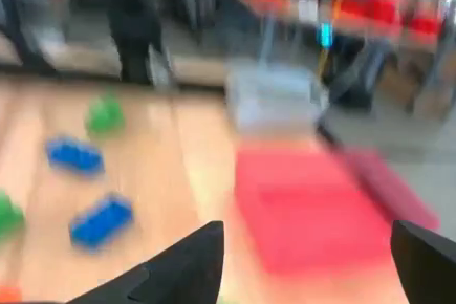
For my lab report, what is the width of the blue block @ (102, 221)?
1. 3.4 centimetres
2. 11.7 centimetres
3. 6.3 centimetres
1. 3.4 centimetres
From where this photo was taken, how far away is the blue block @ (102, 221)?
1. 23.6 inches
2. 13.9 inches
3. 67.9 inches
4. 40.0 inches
2. 13.9 inches
